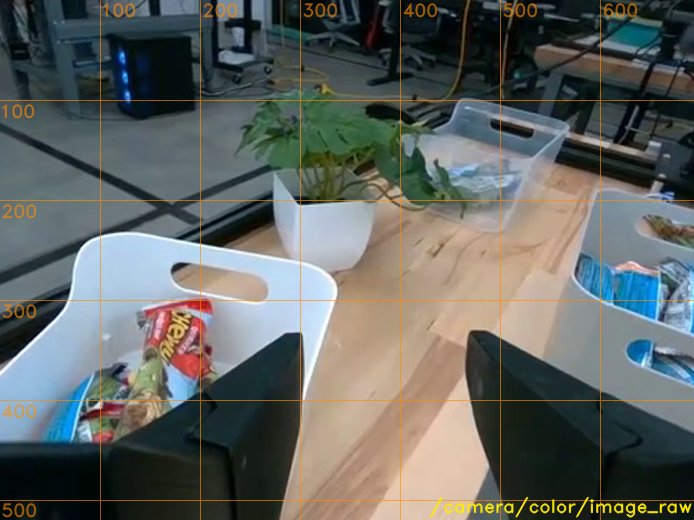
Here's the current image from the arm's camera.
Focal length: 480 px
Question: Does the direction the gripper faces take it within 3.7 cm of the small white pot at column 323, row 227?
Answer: no

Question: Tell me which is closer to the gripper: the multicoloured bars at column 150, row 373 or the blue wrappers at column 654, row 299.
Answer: the multicoloured bars

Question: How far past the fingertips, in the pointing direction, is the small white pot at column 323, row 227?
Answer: 26.1 cm

